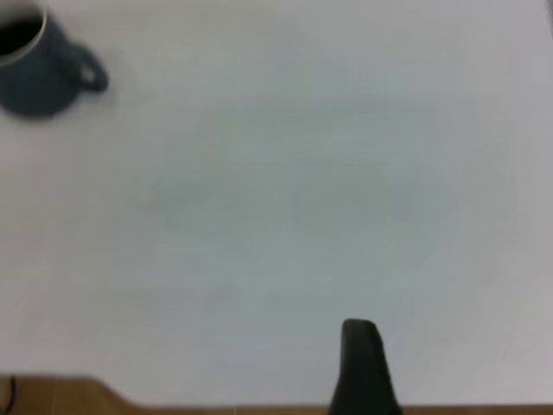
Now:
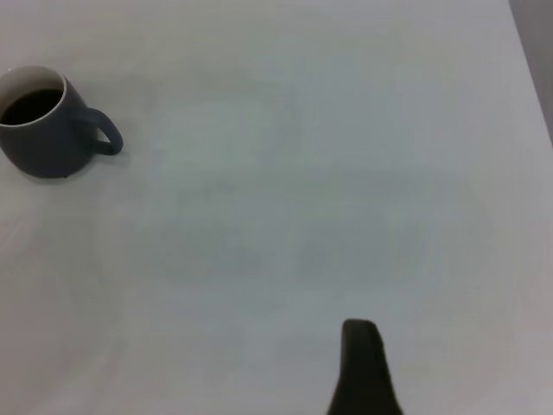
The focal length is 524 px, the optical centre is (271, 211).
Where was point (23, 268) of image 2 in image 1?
[10, 213]
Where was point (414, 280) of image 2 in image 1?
[414, 227]
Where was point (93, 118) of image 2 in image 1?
[77, 54]
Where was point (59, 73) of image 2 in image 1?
[39, 4]
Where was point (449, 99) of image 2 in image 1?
[458, 32]
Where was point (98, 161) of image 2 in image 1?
[83, 98]
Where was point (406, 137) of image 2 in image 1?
[411, 74]
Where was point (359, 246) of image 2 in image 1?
[358, 192]
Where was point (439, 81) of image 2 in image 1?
[448, 12]
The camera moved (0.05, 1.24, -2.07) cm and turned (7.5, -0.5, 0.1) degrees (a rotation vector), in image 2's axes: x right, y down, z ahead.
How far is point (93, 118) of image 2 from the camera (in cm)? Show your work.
In image 1: (77, 54)
Lens distortion: small
With the camera's turn undone = (77, 54) rotated by (-7.5, 0.5, -0.1) degrees = (88, 127)
Disparity in y = 127 - 118 = 9 px, too small to triangulate
Estimated depth ≈ 52.0 cm
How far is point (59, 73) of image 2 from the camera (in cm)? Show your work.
In image 1: (39, 4)
Lens distortion: small
With the camera's turn undone = (39, 4) rotated by (-7.5, 0.5, -0.1) degrees = (54, 81)
Disparity in y = 81 - 73 = 8 px, too small to triangulate
Estimated depth ≈ 50.9 cm
